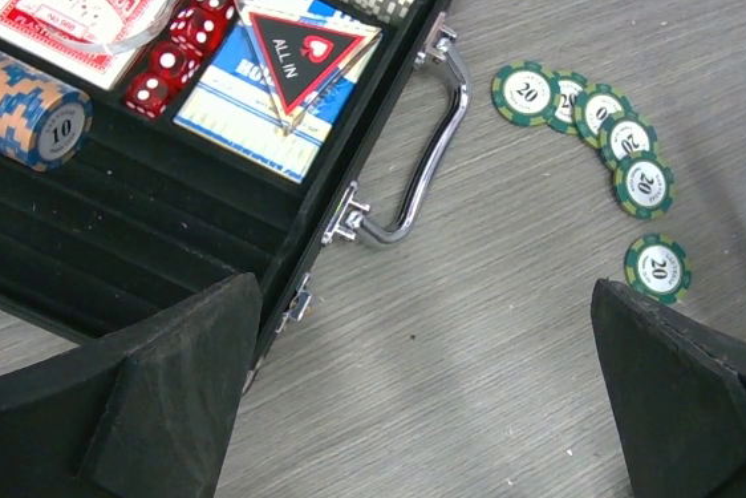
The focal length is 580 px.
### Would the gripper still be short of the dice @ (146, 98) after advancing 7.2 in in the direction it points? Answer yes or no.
no

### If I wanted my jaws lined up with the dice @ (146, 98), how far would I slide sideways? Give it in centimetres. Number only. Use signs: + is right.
-13

